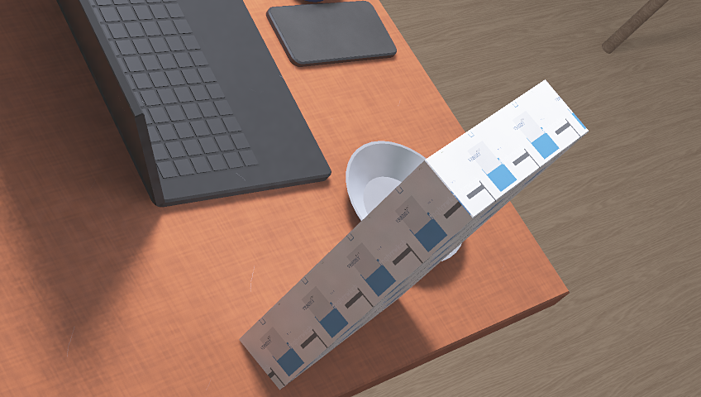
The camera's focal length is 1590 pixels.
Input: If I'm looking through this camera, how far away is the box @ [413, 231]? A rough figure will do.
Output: About 1.2 m from the camera.
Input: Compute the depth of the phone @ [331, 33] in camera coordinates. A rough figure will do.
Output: Its depth is about 1.7 m.
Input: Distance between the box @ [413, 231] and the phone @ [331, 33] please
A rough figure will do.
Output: Close to 0.5 m.
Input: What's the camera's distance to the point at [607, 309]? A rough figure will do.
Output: It's about 3.0 m away.
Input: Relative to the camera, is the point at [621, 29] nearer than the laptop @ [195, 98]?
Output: no
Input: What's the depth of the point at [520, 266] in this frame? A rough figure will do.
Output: 1.6 m, roughly.
